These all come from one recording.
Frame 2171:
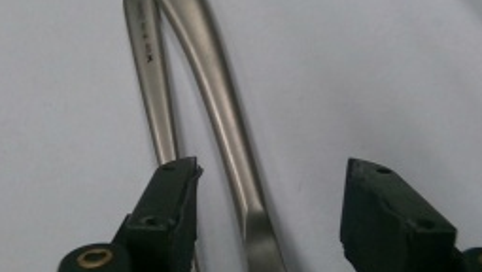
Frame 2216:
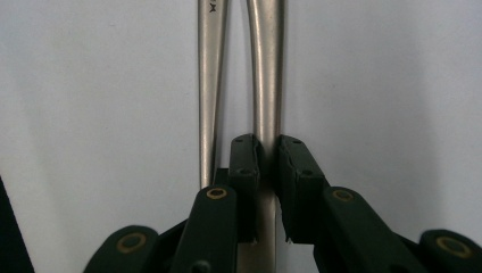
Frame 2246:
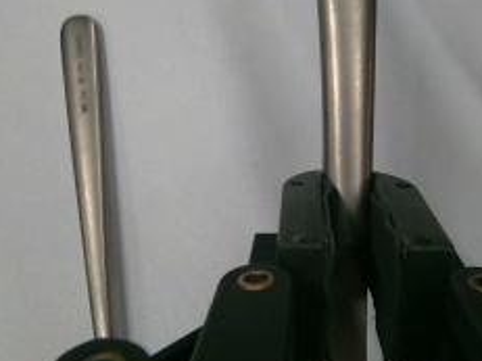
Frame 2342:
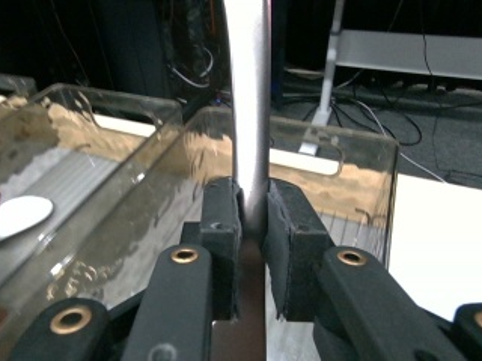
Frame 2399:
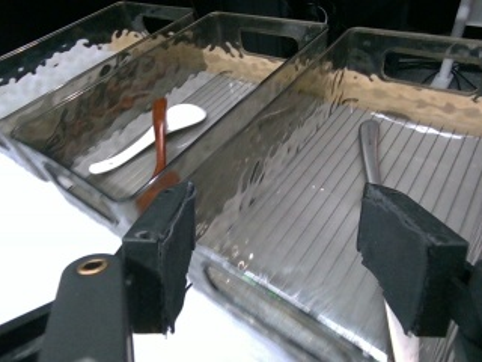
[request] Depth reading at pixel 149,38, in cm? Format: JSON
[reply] {"estimate_cm": 37.1}
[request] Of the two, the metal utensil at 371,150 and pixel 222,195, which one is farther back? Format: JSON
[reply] {"estimate": "metal utensil at 371,150"}
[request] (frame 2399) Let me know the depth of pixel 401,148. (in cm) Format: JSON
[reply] {"estimate_cm": 28.7}
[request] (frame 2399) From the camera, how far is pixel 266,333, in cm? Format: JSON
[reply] {"estimate_cm": 18.7}
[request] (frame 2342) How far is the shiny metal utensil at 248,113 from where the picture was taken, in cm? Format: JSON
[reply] {"estimate_cm": 8.3}
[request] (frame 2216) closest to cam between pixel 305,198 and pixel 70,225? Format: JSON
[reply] {"estimate": "pixel 305,198"}
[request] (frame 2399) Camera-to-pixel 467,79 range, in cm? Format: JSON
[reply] {"estimate_cm": 144.6}
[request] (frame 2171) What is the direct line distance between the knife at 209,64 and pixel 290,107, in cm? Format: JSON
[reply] {"estimate_cm": 3.5}
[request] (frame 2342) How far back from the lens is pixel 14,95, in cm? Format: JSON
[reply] {"estimate_cm": 32.0}
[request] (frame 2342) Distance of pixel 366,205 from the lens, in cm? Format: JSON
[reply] {"estimate_cm": 27.1}
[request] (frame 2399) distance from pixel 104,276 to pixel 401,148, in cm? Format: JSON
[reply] {"estimate_cm": 28.4}
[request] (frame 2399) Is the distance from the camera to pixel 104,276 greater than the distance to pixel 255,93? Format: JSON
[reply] {"estimate": false}
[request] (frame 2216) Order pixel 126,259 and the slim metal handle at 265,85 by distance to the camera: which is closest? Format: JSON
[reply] {"estimate": "pixel 126,259"}
